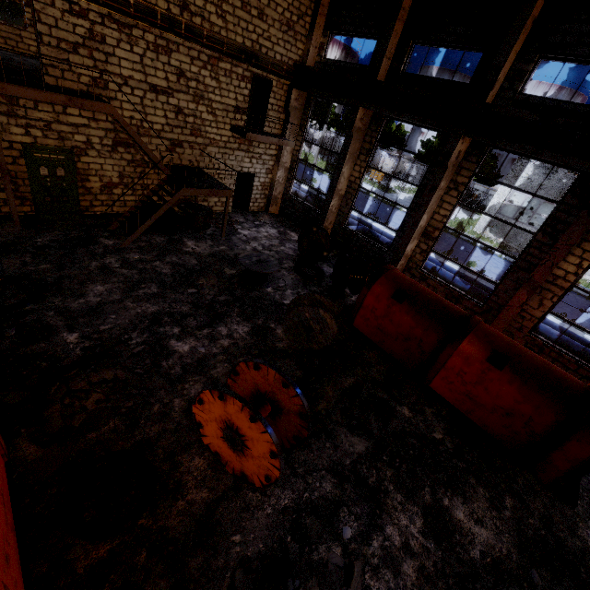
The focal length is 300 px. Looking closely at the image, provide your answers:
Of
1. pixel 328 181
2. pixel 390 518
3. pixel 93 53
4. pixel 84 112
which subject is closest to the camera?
pixel 390 518

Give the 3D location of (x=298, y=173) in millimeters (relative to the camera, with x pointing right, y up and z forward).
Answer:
(368, 13843, 33688)

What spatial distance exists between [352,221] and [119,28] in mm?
13631

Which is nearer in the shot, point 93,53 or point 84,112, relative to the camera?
point 93,53

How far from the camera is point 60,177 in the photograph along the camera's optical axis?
1044 cm

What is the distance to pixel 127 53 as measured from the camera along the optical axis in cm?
1021

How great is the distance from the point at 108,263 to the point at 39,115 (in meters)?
5.30

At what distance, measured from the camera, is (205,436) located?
5.48m

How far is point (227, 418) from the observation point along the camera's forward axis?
4883 millimetres

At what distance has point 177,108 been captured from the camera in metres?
12.1

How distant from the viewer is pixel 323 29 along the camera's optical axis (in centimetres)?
1391

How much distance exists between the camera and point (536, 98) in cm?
923

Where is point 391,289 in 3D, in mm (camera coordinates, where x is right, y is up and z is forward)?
(3046, 160, 9328)

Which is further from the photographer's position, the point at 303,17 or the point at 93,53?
the point at 303,17

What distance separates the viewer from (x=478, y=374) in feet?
25.3

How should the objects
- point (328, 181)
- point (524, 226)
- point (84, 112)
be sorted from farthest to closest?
point (328, 181), point (524, 226), point (84, 112)

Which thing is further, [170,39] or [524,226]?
[524,226]

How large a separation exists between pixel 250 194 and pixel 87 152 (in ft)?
26.2

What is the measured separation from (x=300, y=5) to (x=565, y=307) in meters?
23.5

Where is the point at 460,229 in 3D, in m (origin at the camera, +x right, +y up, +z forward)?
(17.32, 6.90, 30.88)

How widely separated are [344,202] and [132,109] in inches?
384

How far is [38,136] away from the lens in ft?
32.5

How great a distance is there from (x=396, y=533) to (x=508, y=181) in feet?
111
